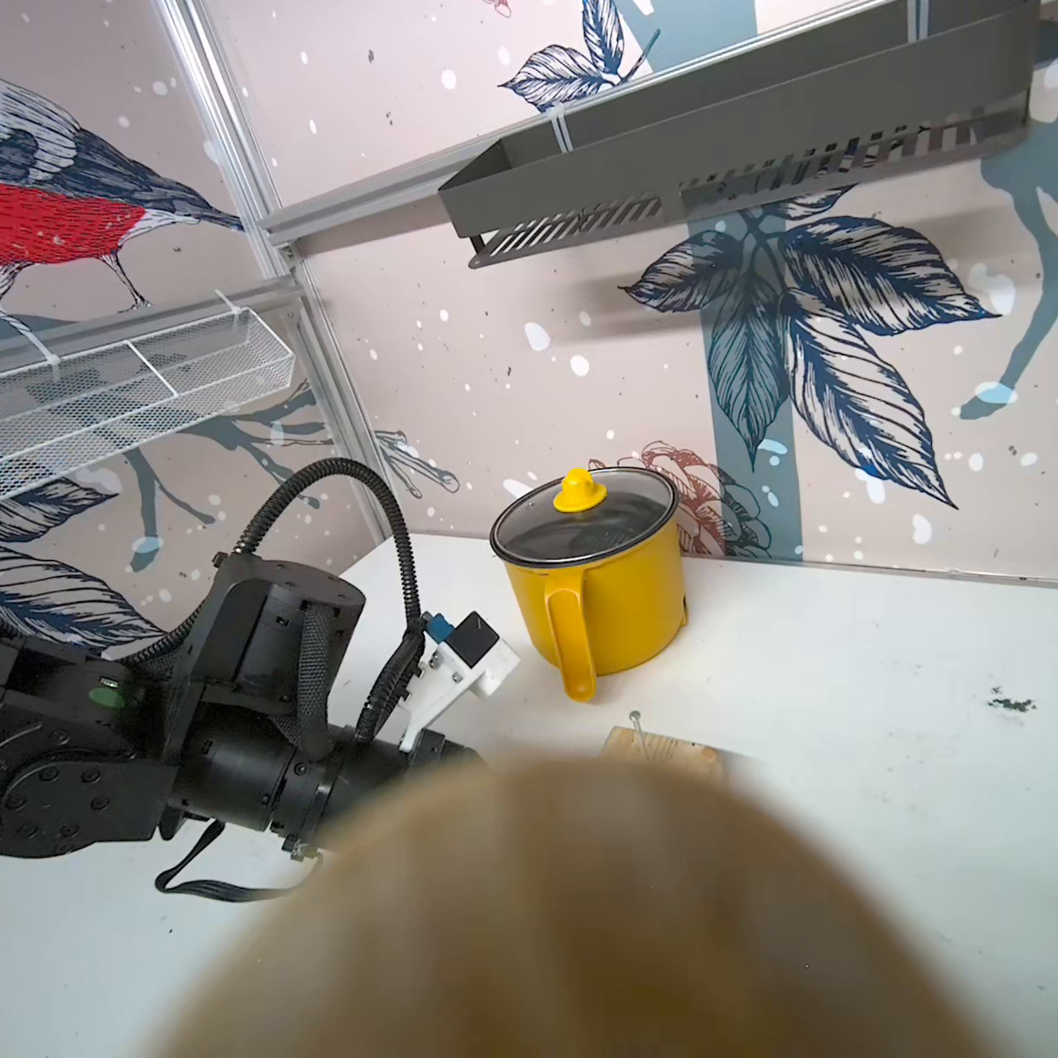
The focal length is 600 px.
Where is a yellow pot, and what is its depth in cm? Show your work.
Position in the image: (588, 538)
Endpoints: (566, 477), (643, 662)
Span in pixels = √((643 − 566)² + (662 − 477)²) = 200 px
Physical span ≈ 16.8 cm
Distance from the camera = focal length × physical span ÷ span in pixels = 600 × 16.8 ÷ 200 = 50.4 cm
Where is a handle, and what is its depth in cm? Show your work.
Position in the image: (564, 585)
Endpoints: (562, 569), (577, 700)
Span in pixels = √((577 − 562)² + (700 − 569)²) = 132 px
Physical span ≈ 10.0 cm
Distance from the camera = focal length × physical span ÷ span in pixels = 600 × 10.0 ÷ 132 = 45.5 cm
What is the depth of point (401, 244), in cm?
72.2
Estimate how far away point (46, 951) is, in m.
0.42
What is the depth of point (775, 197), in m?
0.39
